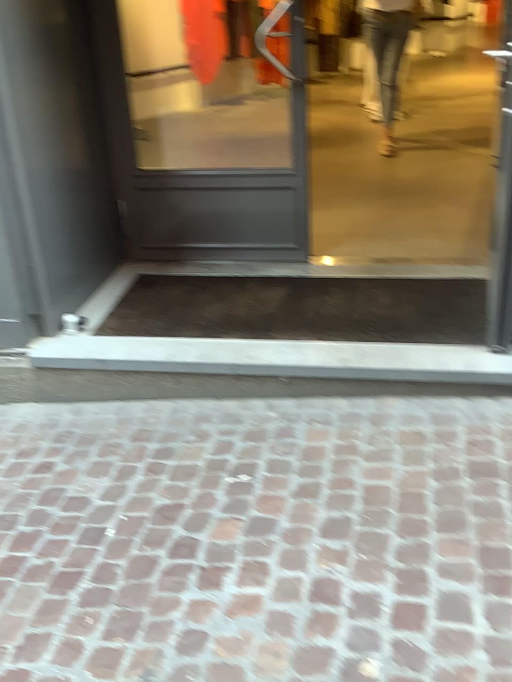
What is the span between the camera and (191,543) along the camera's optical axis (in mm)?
2323

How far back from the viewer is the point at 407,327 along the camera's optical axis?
3094mm

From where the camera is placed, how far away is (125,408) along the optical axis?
121 inches

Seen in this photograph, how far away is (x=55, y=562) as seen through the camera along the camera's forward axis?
2327 mm

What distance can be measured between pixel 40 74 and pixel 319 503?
2.09 m

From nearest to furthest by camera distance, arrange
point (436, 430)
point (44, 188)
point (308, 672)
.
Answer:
point (308, 672) → point (436, 430) → point (44, 188)

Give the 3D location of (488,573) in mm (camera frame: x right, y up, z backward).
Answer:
(620, -620, -2074)

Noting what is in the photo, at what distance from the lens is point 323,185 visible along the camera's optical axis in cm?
494

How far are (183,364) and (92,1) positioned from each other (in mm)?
1794

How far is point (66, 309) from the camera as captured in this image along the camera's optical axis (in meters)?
3.47

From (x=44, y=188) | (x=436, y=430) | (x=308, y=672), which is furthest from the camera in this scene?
(x=44, y=188)

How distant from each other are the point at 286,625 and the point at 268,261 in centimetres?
215

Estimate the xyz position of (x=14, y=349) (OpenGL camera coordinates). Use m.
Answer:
(-0.99, -0.04, -3.20)

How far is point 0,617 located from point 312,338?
149 centimetres

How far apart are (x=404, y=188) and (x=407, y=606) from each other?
3.27 m

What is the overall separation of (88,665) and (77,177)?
7.59ft

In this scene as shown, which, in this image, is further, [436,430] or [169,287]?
[169,287]

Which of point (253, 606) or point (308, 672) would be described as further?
point (253, 606)

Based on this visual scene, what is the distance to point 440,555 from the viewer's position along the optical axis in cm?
215

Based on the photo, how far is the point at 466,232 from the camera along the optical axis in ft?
13.4

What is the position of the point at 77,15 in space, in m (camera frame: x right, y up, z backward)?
(-0.81, 1.48, -3.52)

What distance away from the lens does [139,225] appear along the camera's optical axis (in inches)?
155
